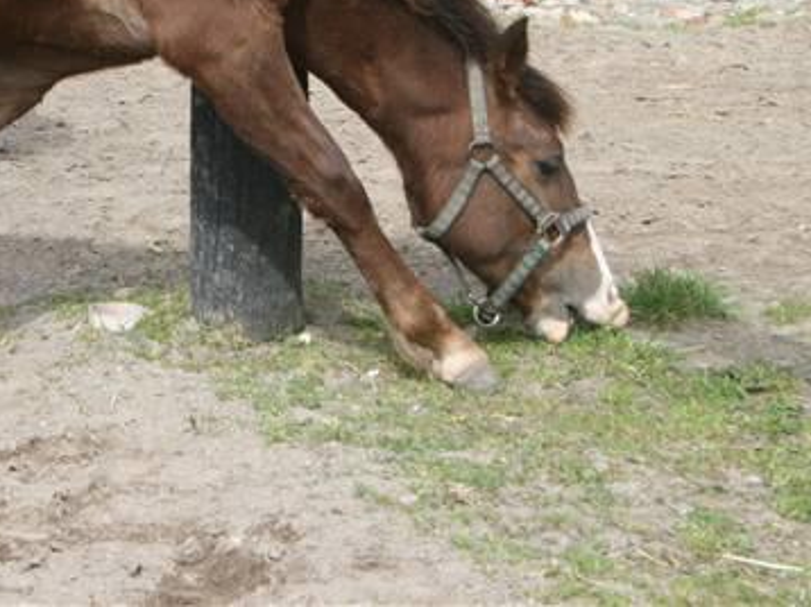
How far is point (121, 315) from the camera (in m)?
5.098
